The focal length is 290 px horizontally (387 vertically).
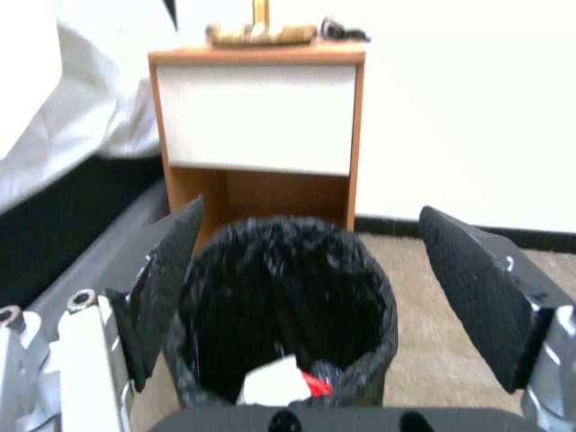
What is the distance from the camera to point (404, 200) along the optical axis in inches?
34.52

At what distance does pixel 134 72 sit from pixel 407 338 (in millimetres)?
717

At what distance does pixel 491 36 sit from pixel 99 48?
828mm

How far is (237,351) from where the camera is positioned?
46.3cm

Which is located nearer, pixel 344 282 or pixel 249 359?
pixel 344 282

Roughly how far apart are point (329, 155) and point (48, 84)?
1.308 ft

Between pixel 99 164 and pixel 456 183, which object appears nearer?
pixel 99 164

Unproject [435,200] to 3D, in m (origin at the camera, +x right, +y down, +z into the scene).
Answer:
(0.442, -0.032, 0.865)

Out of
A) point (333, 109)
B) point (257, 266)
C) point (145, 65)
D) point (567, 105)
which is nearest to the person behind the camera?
point (257, 266)

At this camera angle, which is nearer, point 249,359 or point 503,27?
point 249,359

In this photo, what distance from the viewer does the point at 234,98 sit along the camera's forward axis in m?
0.519

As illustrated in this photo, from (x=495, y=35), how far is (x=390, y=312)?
697mm

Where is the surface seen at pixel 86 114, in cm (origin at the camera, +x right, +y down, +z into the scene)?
(-27.5, -10.3, 39.6)

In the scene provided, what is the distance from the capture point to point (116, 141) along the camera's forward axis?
550 mm

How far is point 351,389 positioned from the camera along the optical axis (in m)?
0.237

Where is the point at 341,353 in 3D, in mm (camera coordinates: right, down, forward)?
(82, 156, 436)

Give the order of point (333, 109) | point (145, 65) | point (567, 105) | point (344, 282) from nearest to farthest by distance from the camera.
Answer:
point (344, 282)
point (333, 109)
point (145, 65)
point (567, 105)

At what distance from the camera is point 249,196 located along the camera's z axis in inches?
35.92

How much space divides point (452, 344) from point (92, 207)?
0.746 m

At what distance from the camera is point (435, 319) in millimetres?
668

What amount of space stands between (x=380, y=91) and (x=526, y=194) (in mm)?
470

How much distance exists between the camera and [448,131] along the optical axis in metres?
0.792

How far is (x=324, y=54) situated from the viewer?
0.468 metres
